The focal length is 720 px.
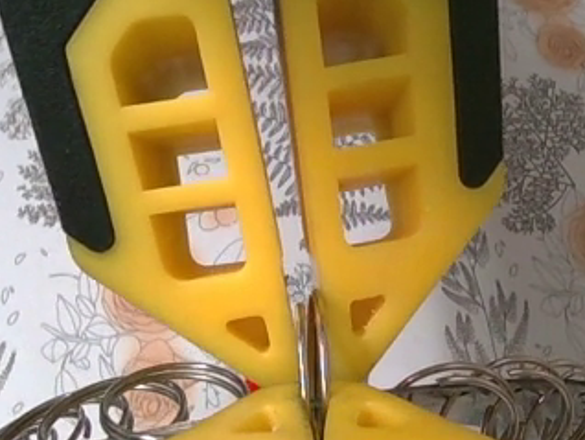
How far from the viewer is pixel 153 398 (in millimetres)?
275

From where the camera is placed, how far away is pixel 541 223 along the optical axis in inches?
12.21

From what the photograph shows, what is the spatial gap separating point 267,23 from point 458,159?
0.28 meters

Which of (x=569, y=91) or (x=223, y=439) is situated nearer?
(x=223, y=439)

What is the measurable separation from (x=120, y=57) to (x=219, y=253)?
0.711ft

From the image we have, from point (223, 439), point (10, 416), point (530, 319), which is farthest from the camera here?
point (530, 319)

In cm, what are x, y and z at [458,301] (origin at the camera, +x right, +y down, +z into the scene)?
(6.8, 3.2, 29.5)

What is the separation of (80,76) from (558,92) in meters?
0.30

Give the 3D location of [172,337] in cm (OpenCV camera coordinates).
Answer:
(-4.6, 4.5, 28.5)

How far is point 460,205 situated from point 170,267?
0.129ft

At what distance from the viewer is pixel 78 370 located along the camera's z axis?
279 millimetres

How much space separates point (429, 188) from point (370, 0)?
25mm

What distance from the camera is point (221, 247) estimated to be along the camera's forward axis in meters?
0.30

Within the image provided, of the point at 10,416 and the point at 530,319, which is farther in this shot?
the point at 530,319

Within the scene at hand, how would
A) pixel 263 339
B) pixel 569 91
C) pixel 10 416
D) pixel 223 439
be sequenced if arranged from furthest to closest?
1. pixel 569 91
2. pixel 10 416
3. pixel 263 339
4. pixel 223 439

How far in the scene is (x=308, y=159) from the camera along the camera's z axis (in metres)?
0.09

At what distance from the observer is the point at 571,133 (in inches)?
12.99

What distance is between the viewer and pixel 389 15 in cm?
9.1

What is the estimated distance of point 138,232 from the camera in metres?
0.09

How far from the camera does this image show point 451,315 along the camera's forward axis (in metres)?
0.29

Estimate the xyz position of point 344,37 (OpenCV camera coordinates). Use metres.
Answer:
(0.007, -0.025, 0.098)

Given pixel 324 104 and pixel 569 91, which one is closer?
pixel 324 104

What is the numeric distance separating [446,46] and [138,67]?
1.56 inches
